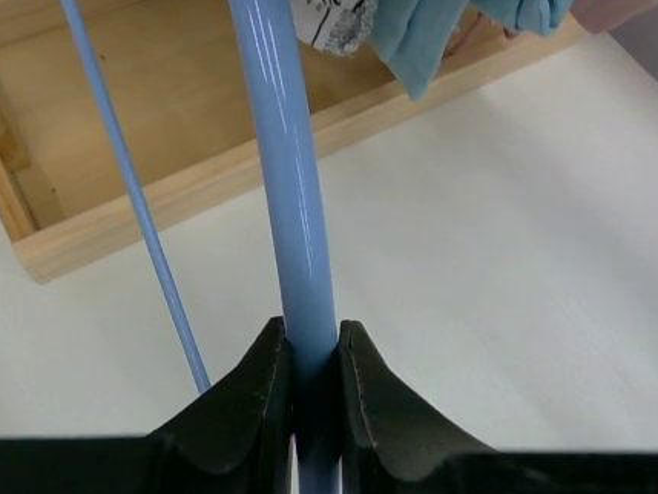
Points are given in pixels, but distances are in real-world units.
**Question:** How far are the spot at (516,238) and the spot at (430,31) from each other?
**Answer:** A straight line from the spot at (516,238) to the spot at (430,31) would be 21.3 cm long.

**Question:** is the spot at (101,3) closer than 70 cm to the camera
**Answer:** yes

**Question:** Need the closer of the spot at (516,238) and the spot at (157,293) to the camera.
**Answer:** Depth-wise, of the spot at (516,238) and the spot at (157,293), the nearer is the spot at (157,293).

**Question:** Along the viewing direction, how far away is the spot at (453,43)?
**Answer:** The estimated depth of the spot at (453,43) from the camera is 52.9 cm.

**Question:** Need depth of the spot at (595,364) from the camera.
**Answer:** The z-distance from the camera to the spot at (595,364) is 49.3 cm.

